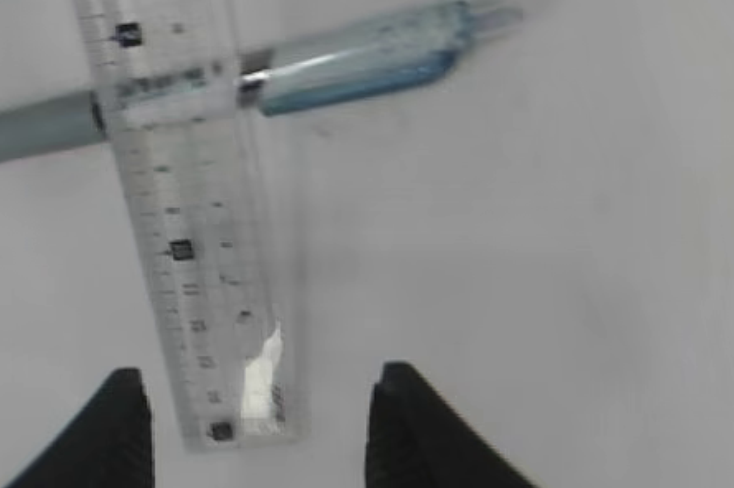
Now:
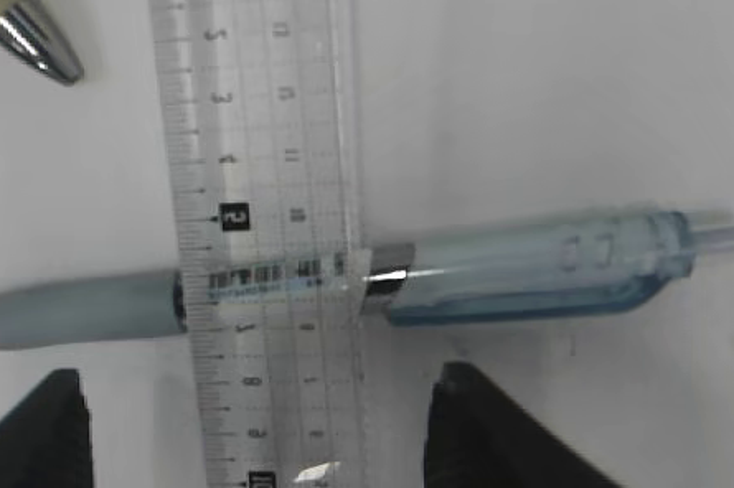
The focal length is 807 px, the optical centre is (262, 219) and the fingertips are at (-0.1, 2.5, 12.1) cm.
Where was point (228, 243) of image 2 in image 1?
[127, 57]
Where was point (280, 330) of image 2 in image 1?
[178, 125]
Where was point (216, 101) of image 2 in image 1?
out of view
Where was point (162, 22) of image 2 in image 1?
out of view
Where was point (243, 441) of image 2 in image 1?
[162, 218]
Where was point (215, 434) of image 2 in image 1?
[139, 215]
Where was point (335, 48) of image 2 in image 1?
out of view
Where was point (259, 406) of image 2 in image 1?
[171, 188]
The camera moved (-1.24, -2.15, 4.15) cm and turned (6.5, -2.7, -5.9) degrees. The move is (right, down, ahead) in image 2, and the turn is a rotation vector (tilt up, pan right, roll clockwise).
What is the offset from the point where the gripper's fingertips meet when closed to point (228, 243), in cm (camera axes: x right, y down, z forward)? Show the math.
Match in image 1: (127, 57)
Lens distortion: small
Without the rotation = (127, 57) rotated by (-6.5, 2.7, 5.9) degrees = (180, 140)
Parallax in y = 140 - 243 = -103 px
Pixels from centre = 140 - 219 = -79 px
Depth = (focal length × move down - pixels from centre × move ahead) / parallax = (807 × (-2.15) - (-79) × 4.15) / (-103) = (-1735.05 - (-327.85)) / (-103) = -1407.2 / (-103) = 13.7 cm
Right of the camera = (x - centre x) × depth / focal length = (228 - 262) × 13.7 / 807 = -0.6 cm
Down from the camera = (y - centre y) × depth / focal length = (243 - 219) × 13.7 / 807 = 0.4 cm
From the fingertips = (right, down, depth) - fingertips = (-0.6, 0.4, 13.7) - (-0.1, 2.5, 12.1) = (-0.5, -2.1, 1.6) cm
Between the fingers? no
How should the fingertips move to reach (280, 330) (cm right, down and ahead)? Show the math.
Match in image 1: (178, 125)
Lens distortion: small
Without the rotation = (178, 125) rotated by (-6.5, 2.7, 5.9) degrees = (222, 211)
Parallax in y = 211 - 330 = -119 px
Pixels from centre = 211 - 219 = -8 px
Depth = (focal length × move down - pixels from centre × move ahead) / parallax = (807 × (-2.15) - (-8) × 4.15) / (-119) = (-1735.05 - (-33.2)) / (-119) = -1701.85 / (-119) = 14.3 cm
Right of the camera = (x - centre x) × depth / focal length = (280 - 262) × 14.3 / 807 = 0.3 cm
Down from the camera = (y - centre y) × depth / focal length = (330 - 219) × 14.3 / 807 = 2.0 cm
From the fingertips = (right, down, depth) - fingertips = (0.3, 2.0, 14.3) - (-0.1, 2.5, 12.1) = (0.4, -0.5, 2.2) cm
Between the fingers? no
